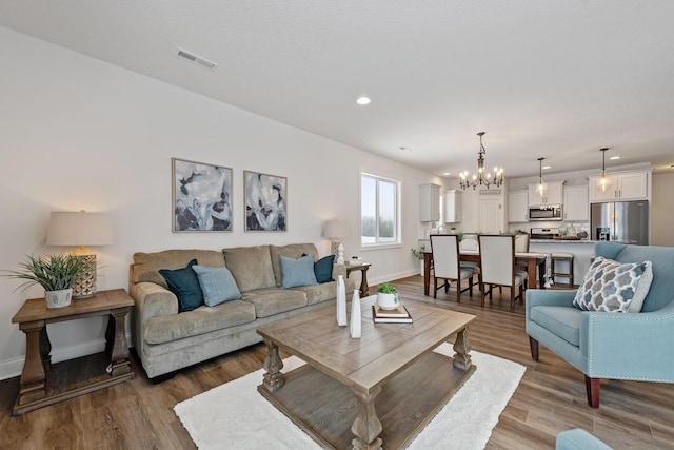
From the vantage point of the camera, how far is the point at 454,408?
1.81 m

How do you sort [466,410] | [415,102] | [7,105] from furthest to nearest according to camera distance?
[415,102], [7,105], [466,410]

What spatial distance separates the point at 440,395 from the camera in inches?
74.5

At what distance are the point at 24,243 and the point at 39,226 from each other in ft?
0.55

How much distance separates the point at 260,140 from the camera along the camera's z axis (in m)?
3.84

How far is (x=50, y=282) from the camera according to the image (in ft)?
6.85

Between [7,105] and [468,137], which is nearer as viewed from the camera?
[7,105]

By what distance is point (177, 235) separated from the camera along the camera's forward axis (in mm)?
3100

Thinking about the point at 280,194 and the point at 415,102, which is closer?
the point at 415,102

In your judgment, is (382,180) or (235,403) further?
(382,180)

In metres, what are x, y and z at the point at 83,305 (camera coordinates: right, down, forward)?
(-1.93, 0.61, 2.15)

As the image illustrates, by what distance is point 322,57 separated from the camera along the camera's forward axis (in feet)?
8.18

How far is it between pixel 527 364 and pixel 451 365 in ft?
2.32

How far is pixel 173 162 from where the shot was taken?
3051mm

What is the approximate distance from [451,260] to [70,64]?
16.6 feet

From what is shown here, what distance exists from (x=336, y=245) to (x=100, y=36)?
3.48 m

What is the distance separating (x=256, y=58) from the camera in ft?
8.28

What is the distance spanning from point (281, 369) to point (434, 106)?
3.29 m

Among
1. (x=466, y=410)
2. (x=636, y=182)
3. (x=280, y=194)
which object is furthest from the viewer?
(x=636, y=182)

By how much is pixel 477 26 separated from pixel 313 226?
320 centimetres

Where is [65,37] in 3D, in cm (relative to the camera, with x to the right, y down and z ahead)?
(-222, -154, 232)

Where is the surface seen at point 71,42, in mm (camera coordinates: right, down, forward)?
(-2239, -1534, 2379)

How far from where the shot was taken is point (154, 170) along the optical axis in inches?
116
